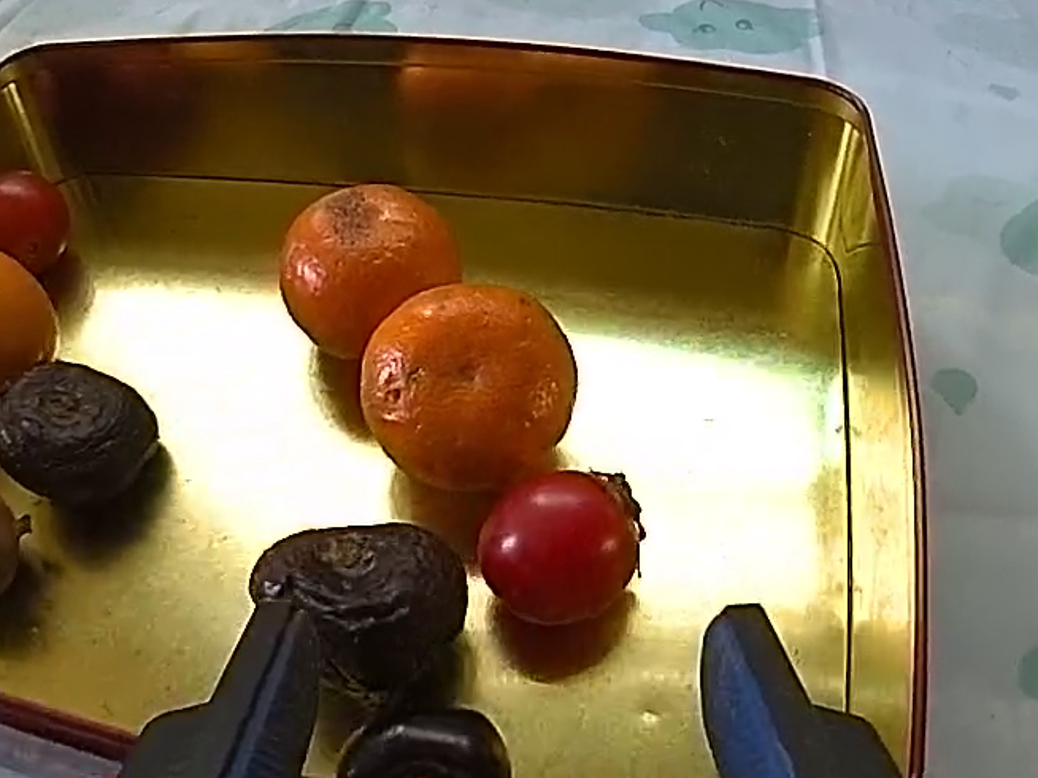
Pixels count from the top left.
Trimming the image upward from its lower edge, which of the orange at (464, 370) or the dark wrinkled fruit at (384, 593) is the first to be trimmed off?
the dark wrinkled fruit
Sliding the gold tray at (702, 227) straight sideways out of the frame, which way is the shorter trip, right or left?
right
